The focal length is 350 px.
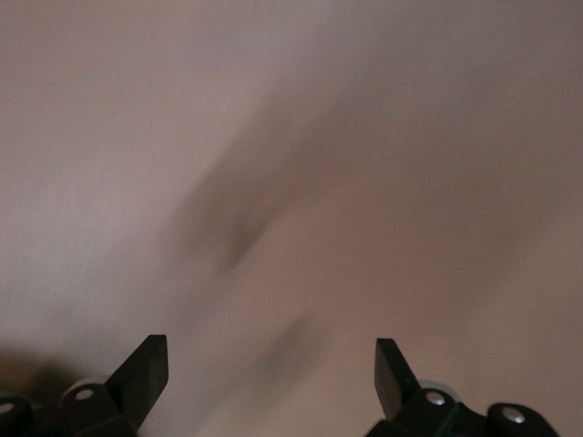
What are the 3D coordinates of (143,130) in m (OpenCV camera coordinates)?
(-0.075, -0.046, 0.176)

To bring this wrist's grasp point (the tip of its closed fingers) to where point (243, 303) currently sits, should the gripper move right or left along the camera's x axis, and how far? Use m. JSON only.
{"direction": "left", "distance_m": 0.020}

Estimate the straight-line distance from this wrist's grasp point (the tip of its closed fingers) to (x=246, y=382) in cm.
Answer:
7.6

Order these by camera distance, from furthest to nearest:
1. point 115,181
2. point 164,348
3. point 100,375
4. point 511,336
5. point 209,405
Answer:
point 511,336
point 209,405
point 100,375
point 115,181
point 164,348

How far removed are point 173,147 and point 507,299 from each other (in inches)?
9.44

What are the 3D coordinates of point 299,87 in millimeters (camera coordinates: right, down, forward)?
(3, -70, 184)

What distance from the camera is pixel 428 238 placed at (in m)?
0.221

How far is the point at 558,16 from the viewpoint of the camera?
0.200 meters

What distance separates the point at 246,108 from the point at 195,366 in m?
0.155

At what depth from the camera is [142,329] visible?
203mm

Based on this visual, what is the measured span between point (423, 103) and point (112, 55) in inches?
6.40

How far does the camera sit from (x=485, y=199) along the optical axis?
222 mm

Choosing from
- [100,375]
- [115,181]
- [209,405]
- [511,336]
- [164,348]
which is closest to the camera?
[164,348]

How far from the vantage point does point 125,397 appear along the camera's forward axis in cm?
11.4

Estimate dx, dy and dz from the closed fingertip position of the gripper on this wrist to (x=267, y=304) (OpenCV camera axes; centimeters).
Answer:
(-0.6, -1.3, 4.9)

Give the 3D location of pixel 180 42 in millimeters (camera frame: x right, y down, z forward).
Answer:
(-55, -87, 169)

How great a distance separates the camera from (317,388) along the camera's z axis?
0.236m

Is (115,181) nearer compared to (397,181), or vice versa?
(115,181)

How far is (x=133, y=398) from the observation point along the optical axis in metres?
0.119

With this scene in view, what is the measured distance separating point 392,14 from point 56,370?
270mm

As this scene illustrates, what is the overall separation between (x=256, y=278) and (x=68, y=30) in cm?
15.2

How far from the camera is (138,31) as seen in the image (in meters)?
0.164

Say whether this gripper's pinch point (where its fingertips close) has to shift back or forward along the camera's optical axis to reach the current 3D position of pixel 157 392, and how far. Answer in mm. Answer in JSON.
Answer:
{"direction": "back", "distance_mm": 24}

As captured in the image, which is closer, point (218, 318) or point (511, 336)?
point (218, 318)

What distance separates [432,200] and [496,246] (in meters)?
0.060

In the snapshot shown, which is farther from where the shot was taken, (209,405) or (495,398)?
(495,398)

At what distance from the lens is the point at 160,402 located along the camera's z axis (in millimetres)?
217
